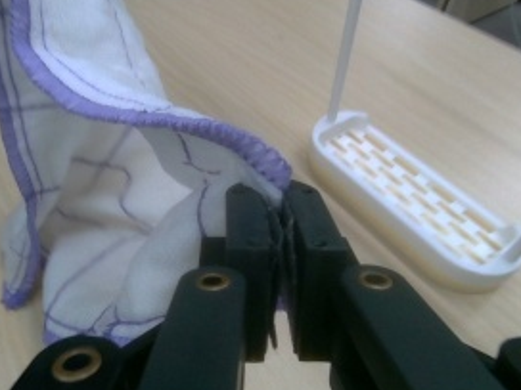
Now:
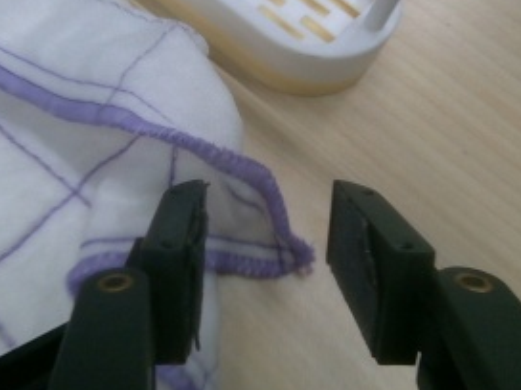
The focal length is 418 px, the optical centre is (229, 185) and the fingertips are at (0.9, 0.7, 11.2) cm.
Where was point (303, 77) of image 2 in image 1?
[460, 281]
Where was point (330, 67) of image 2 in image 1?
[479, 278]
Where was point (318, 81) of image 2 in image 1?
[470, 285]
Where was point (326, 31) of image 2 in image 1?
[477, 255]
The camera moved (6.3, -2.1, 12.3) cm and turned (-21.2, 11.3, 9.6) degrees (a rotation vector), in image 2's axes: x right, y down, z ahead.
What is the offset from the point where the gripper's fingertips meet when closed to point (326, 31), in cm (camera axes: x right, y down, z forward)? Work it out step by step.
In image 1: (477, 255)
Lens distortion: small
Without the rotation = (477, 255) rotated by (21.2, -11.3, -9.6) degrees = (375, 66)
Shift in x = 375 − 326 = 49 px
Pixels from centre = 375 − 229 = 146 px
Depth = (focal length × move right − pixels from centre × move ahead) ÷ shift = (418 × 6.3 − 146 × 12.3) ÷ 49 = (2633.4 − 1795.8) ÷ 49 = 837.6 ÷ 49 = 17.1 cm
Right of the camera = (x − centre x) × depth ÷ focal length = (326 − 229) × 17.1 ÷ 418 = 4.0 cm
Down from the camera = (y − centre y) × depth ÷ focal length = (31 − 185) × 17.1 ÷ 418 = -6.3 cm
Offset = (right, down, depth) − fingertips = (4.0, -6.3, 17.1) − (0.9, 0.7, 11.2) = (3.1, -7.0, 5.9) cm
Is that point where the fingertips would close? no
